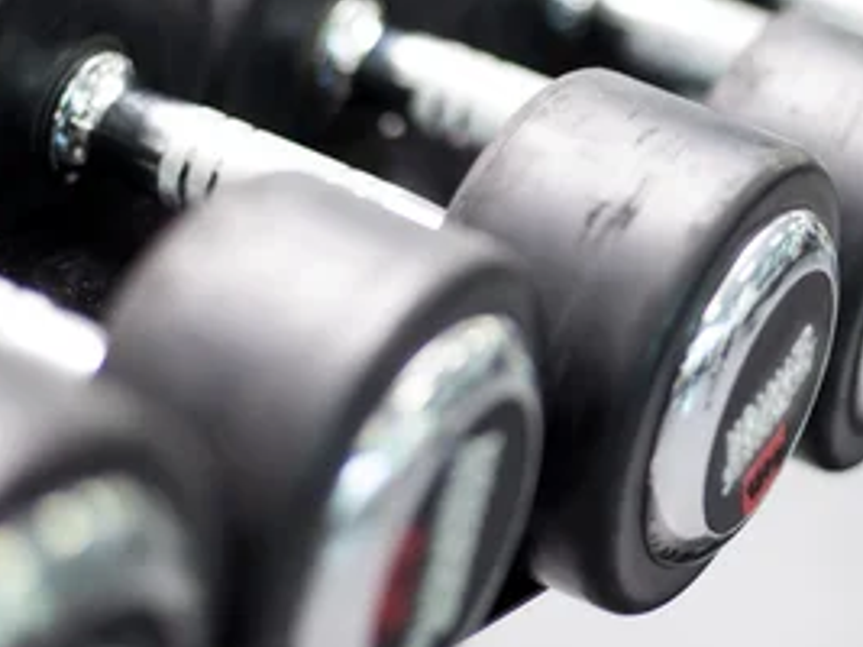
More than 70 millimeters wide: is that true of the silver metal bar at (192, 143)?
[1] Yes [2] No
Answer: [2]
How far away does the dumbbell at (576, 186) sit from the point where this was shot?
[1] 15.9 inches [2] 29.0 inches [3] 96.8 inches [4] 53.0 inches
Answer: [2]
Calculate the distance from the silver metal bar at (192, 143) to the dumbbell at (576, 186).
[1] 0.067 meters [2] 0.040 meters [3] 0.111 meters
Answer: [3]
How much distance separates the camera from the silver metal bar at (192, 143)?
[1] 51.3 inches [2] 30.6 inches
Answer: [2]
